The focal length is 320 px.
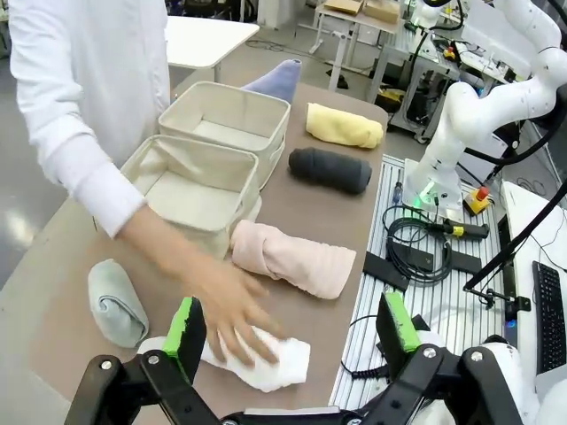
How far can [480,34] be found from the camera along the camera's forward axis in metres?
1.779

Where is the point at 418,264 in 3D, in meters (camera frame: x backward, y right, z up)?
(-0.862, 0.392, -0.138)

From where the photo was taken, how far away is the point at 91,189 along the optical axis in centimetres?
40.3

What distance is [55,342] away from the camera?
1.620ft

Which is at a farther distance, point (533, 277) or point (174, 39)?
point (174, 39)

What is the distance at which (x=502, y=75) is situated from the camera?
1.846 meters

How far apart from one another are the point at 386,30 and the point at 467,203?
58.84 inches

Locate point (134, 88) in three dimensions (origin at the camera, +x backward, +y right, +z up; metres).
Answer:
(-0.643, -0.340, 0.292)

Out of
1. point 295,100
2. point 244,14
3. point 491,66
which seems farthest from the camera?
point 244,14

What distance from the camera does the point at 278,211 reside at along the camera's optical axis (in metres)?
0.754

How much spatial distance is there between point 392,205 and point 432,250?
198 millimetres

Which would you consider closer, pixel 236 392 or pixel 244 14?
pixel 236 392

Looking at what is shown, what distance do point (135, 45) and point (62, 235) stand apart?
1.541 ft

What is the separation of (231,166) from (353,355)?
52.7cm

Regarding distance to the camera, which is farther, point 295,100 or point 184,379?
point 295,100

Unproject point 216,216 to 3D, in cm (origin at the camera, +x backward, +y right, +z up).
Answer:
(-71.6, -14.9, 0.0)

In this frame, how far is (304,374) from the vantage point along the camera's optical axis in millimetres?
473

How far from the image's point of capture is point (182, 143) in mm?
696

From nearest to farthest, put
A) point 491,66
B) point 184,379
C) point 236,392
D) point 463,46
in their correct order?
point 184,379, point 236,392, point 491,66, point 463,46

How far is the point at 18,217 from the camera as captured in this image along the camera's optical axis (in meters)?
1.605

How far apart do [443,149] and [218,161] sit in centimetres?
66.9

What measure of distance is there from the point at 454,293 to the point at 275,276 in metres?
0.565

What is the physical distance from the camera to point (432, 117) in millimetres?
2354
